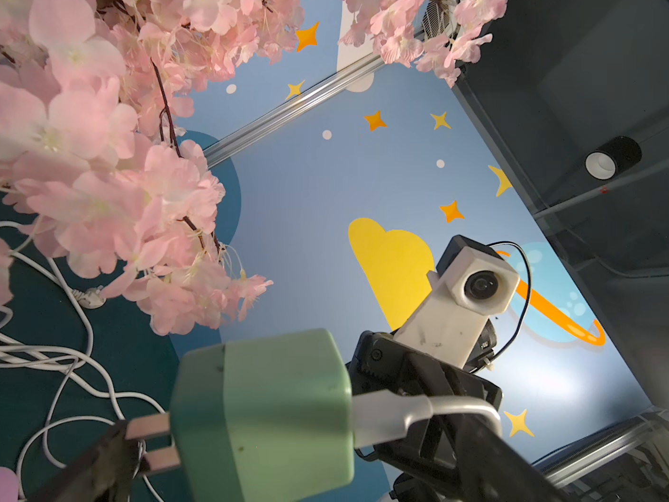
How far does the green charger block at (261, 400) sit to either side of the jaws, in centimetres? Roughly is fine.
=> 1 to the left
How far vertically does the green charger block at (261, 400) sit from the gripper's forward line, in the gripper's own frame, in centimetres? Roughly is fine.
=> 1 up
